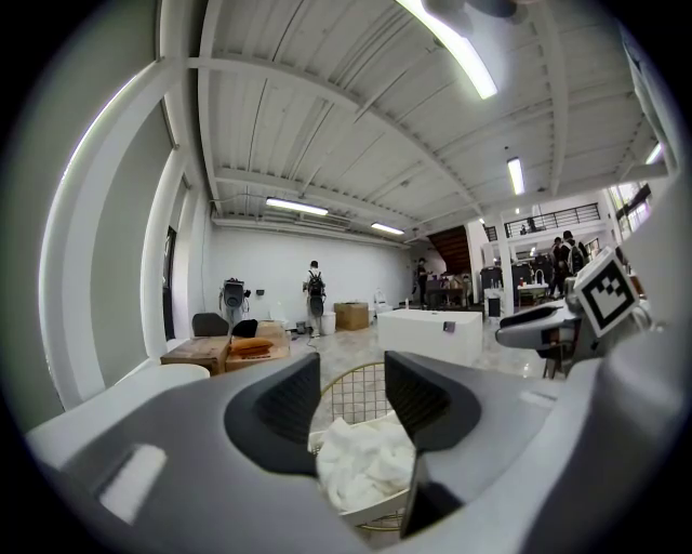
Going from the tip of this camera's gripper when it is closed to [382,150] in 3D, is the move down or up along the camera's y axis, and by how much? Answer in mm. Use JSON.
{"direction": "up", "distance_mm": 1707}

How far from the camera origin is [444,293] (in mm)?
3866

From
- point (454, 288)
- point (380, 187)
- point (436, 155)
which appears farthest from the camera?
point (454, 288)

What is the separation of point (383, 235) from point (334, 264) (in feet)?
6.743

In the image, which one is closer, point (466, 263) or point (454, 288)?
point (454, 288)

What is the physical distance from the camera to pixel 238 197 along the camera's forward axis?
100.07 inches

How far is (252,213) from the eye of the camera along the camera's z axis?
128.69 inches

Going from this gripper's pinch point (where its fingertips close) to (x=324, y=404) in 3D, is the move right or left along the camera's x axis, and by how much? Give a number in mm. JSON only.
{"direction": "left", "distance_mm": 216}

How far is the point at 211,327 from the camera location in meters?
1.377

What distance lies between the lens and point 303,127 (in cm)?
142.8

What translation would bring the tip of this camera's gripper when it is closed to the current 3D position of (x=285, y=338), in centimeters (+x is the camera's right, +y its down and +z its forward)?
(-68.9, 64.7, 149.8)

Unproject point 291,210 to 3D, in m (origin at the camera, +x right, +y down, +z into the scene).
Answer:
(-1.295, -1.413, 3.375)

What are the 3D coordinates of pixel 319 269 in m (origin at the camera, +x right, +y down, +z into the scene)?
(-0.771, -0.089, 4.153)

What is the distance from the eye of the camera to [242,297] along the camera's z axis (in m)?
2.261

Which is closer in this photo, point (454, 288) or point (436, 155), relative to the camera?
point (436, 155)

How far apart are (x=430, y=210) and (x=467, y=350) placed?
3309 millimetres

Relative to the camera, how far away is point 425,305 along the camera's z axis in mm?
4352

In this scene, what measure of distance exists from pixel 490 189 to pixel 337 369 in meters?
4.223

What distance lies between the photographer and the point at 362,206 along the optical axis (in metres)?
3.164

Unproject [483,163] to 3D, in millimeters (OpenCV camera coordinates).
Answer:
(2115, -1723, 1796)

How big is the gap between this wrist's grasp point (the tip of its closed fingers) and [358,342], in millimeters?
3032

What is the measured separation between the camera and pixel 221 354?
0.962m

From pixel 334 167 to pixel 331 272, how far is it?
2.683 m

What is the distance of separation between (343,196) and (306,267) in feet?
6.388

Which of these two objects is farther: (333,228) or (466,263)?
(466,263)

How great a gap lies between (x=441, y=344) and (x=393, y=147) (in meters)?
2.543

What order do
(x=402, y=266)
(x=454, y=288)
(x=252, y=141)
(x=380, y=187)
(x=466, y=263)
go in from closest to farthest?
(x=252, y=141) < (x=380, y=187) < (x=454, y=288) < (x=466, y=263) < (x=402, y=266)
